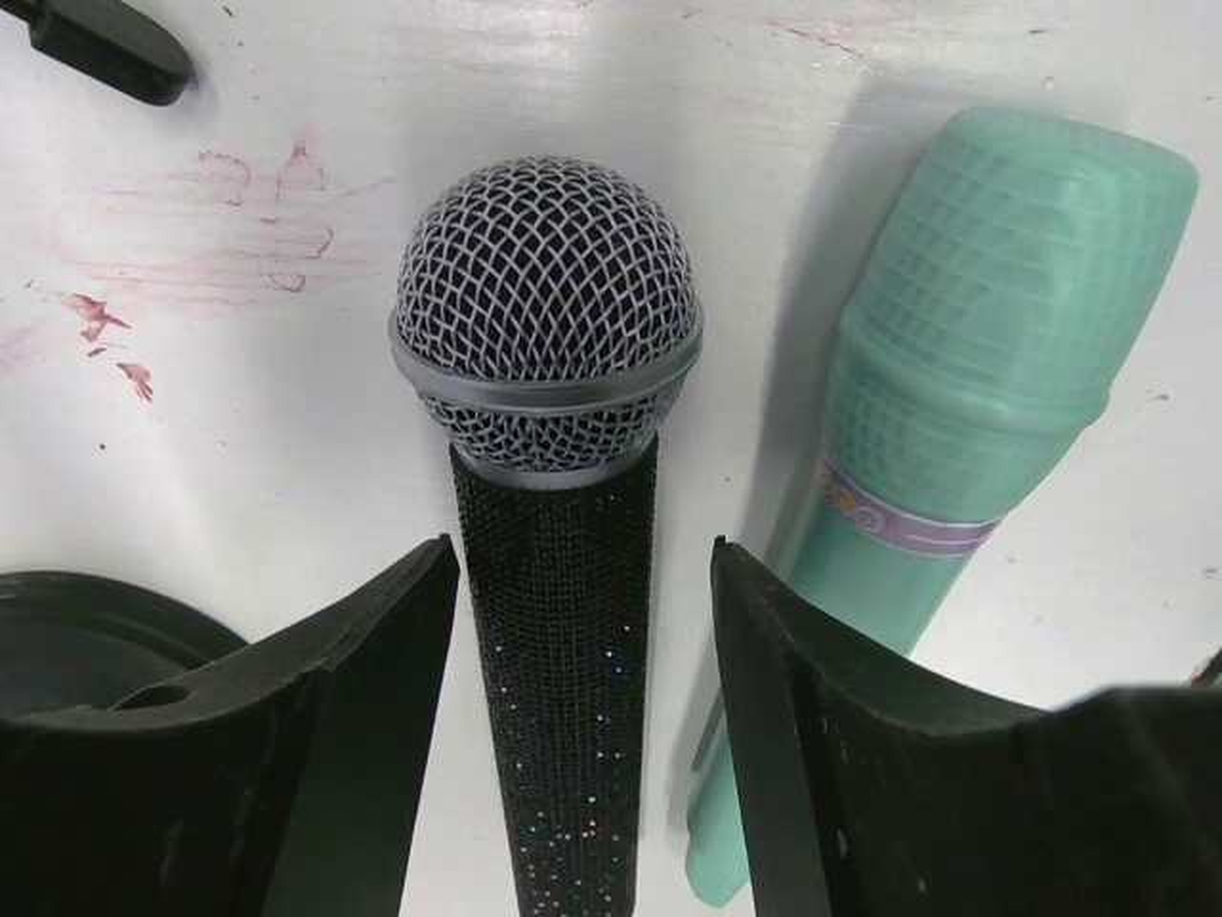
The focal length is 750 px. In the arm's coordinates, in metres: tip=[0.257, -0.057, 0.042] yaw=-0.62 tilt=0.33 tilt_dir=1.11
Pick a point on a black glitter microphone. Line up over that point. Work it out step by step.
Black glitter microphone: pixel (554, 478)
Spot straight below the gripper: (584, 561)
Gap right in the picture ≈ -0.002 m
Gap up in the picture ≈ 0.029 m
Picture right, in the arm's axes = (cos(yaw), sin(yaw)) = (cos(-0.62), sin(-0.62)) = (0.814, -0.581)
Picture up, in the arm's axes = (-sin(yaw), cos(yaw)) = (0.581, 0.814)
Move = gap right × picture right + gap up × picture up = -0.002 × (0.814, -0.581) + 0.029 × (0.581, 0.814) = (0.015, 0.025) m
New position = tip + move = (0.257, -0.057) + (0.015, 0.025) = (0.272, -0.032) m
Distance to move = √(0.015² + 0.025²) = 0.029 m
Lined up before the move (within 0.02 m)? 0.029 ≥ 0.02, so no
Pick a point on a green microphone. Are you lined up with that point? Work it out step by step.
Green microphone: pixel (955, 383)
Spot straight below the gripper: (584, 561)
Gap right in the picture ≈ 0.063 m
Gap up in the picture ≈ 0.040 m
Picture right, in the arm's axes = (cos(yaw), sin(yaw)) = (cos(-0.62), sin(-0.62)) = (0.814, -0.581)
Picture up, in the arm's axes = (-sin(yaw), cos(yaw)) = (0.581, 0.814)
Move = gap right × picture right + gap up × picture up = 0.063 × (0.814, -0.581) + 0.040 × (0.581, 0.814) = (0.075, -0.004) m
New position = tip + move = (0.257, -0.057) + (0.075, -0.004) = (0.332, -0.061) m
Distance to move = √(0.075² + (-0.004)²) = 0.075 m
Lined up (within 0.02 m)? 0.075 ≥ 0.02, so no
